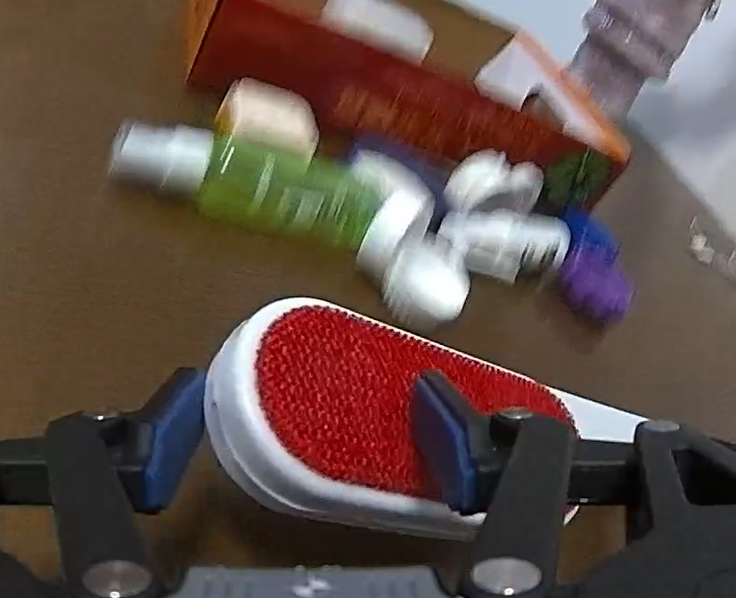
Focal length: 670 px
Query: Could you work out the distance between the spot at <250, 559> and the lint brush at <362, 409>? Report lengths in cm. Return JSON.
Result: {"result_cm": 7.7}
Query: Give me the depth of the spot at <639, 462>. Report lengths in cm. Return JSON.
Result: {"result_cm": 9.1}
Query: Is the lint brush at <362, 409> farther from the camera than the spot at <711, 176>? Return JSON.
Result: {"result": false}
